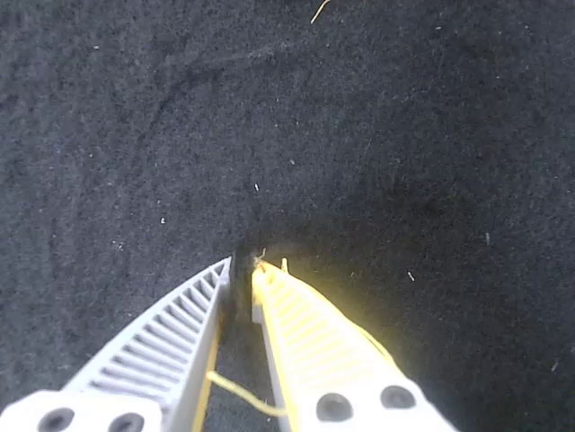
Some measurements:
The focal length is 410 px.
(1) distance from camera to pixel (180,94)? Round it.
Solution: Around 0.15 metres.
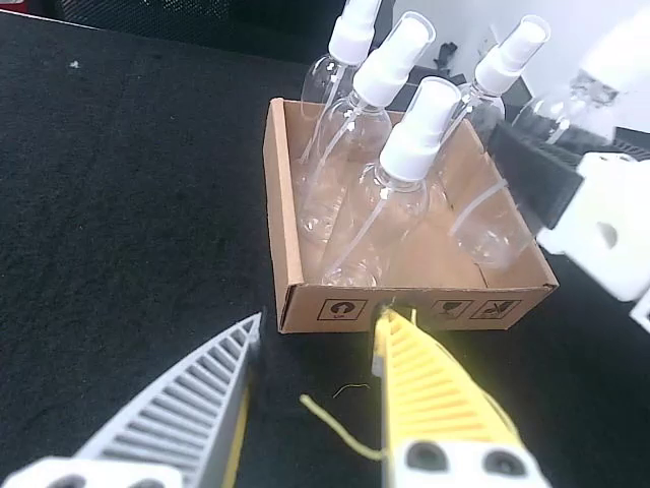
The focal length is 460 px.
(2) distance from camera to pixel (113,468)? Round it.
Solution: Around 0.07 metres.
